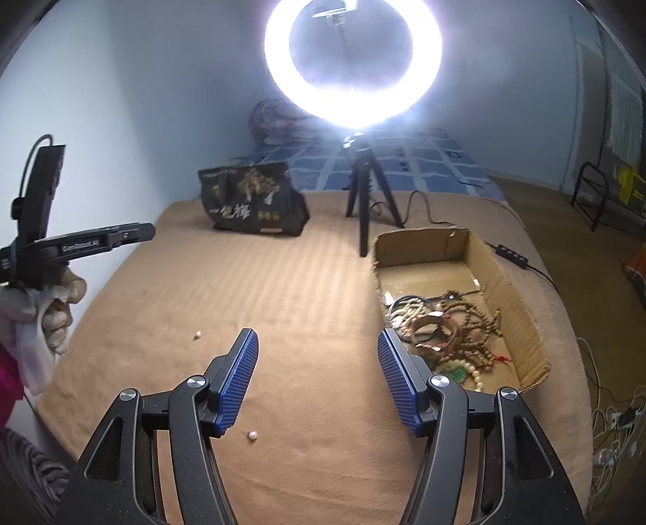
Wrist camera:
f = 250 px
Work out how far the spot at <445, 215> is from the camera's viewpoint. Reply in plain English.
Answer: The distance from the camera to the spot at <445, 215> is 18.9 in.
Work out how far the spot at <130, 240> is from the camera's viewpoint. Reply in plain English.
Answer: The distance from the camera to the spot at <130, 240> is 7.4 in.
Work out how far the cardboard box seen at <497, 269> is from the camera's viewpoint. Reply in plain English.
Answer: The distance from the camera to the cardboard box seen at <497, 269> is 10.8 in.
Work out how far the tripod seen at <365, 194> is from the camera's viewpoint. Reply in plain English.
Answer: The distance from the camera to the tripod seen at <365, 194> is 15.4 in.
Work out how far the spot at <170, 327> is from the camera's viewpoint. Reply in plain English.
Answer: The distance from the camera to the spot at <170, 327> is 13.8 in.
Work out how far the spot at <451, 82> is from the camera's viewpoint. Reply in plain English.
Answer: The distance from the camera to the spot at <451, 82> is 40.5 in.
